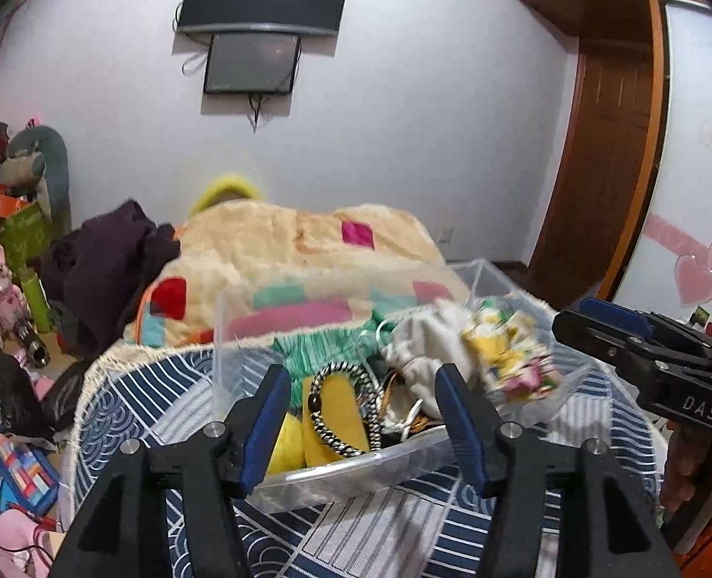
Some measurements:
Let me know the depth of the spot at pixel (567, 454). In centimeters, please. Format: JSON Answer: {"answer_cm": 6.1}
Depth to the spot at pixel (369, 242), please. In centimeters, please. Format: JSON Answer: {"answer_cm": 74.2}
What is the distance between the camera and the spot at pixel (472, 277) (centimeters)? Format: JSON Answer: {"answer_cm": 30.5}
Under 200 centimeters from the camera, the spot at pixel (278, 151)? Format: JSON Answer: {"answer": true}
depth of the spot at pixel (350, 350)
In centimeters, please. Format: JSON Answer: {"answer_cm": 23.1}
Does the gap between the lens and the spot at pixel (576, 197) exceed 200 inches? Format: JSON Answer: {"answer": false}
